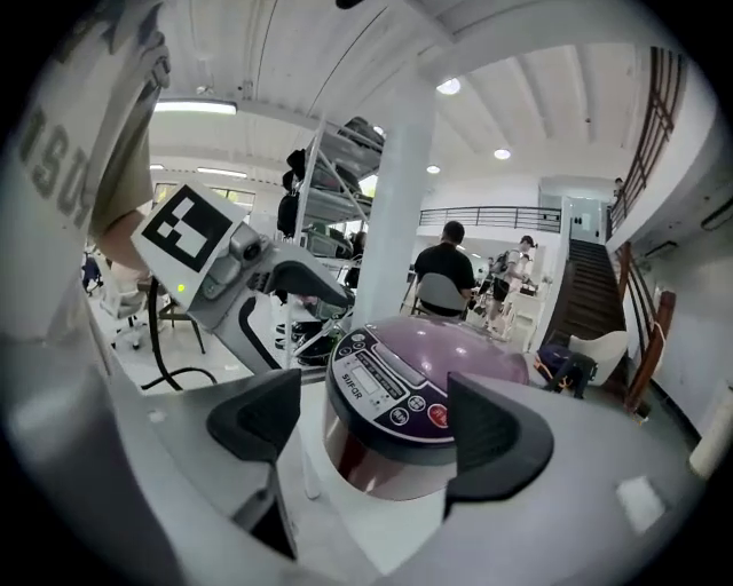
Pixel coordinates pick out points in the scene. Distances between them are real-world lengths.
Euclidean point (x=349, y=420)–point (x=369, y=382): 1.6 in
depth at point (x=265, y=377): 2.7 in
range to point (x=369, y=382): 6.4 in
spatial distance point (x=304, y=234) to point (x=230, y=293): 44.1 in
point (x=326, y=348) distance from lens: 51.1 in
